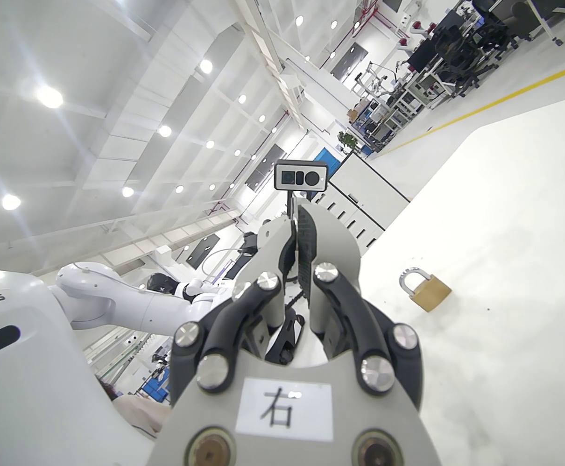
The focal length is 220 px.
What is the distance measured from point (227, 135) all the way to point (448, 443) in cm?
632.4

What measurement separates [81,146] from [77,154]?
14.2 centimetres

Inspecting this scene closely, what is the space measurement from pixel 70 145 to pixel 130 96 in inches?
47.32

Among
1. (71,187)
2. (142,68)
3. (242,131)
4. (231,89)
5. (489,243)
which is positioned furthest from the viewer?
(242,131)

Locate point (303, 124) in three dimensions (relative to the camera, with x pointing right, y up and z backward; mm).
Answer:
(661, 3249, -6422)

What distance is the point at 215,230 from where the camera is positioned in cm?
689.0

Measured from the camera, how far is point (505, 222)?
26.7 centimetres

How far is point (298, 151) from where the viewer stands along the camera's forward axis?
6.563 metres

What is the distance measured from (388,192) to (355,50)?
22.051 feet

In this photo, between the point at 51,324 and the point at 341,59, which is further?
the point at 341,59

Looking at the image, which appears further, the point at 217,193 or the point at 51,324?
the point at 217,193

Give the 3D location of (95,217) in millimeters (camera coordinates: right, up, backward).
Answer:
(-3704, 308, -4302)

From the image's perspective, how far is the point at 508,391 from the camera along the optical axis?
161mm

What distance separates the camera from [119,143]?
3606 mm

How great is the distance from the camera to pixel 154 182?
488.2cm

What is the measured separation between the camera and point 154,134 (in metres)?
4.095

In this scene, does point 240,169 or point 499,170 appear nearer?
point 499,170

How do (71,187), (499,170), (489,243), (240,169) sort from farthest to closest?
1. (240,169)
2. (71,187)
3. (499,170)
4. (489,243)

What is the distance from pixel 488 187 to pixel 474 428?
341 mm

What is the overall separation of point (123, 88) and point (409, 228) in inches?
174.01

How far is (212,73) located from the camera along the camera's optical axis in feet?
13.444

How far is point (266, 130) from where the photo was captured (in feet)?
22.036

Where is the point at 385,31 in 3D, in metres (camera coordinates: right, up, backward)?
(3.007, 5.845, -5.778)
